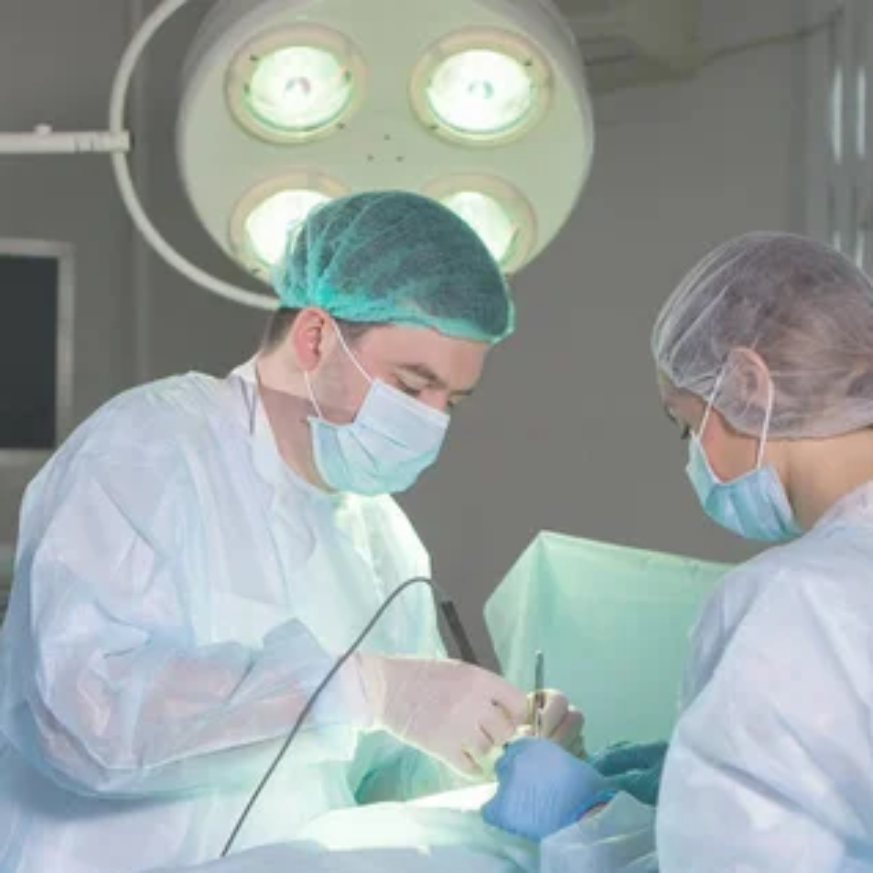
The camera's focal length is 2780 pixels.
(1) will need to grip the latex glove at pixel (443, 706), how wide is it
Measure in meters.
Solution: 0.1
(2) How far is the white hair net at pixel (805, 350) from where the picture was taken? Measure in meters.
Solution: 2.4
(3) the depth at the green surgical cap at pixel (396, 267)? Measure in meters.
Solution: 2.9
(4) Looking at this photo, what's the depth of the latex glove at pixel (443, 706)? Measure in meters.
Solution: 2.7
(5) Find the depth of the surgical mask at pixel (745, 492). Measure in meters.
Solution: 2.5
